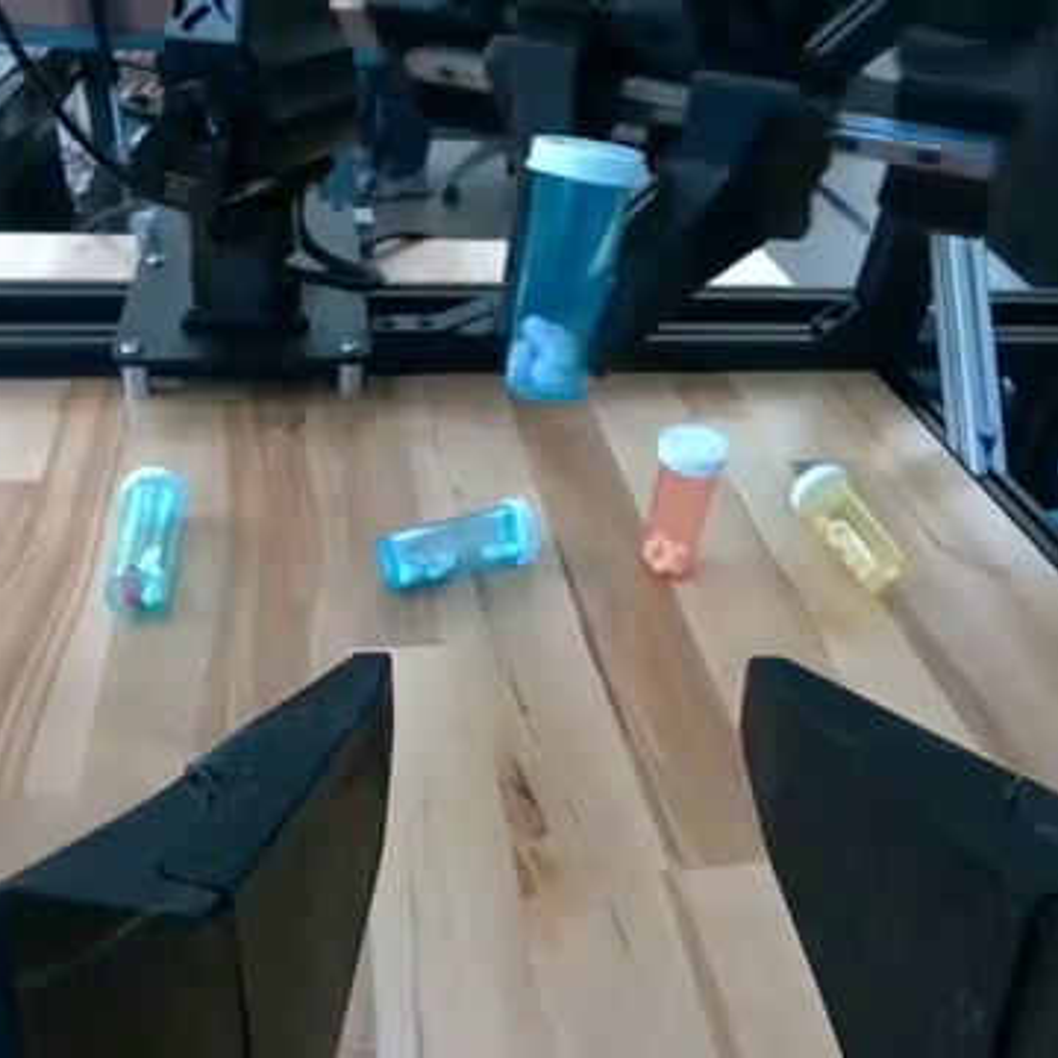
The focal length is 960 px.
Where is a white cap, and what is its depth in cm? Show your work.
Location: (583, 160)
Edge pixels: (531, 152), (647, 170)
Span in pixels = √((647 − 531)² + (170 − 152)²) = 117 px
Physical span ≈ 2.3 cm
Depth = focal length × physical span ÷ span in pixels = 960 × 2.3 ÷ 117 = 18.9 cm
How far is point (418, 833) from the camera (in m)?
0.29
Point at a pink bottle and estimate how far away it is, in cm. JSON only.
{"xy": [692, 451], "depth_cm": 36.4}
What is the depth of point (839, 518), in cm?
42.6
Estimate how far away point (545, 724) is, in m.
0.33
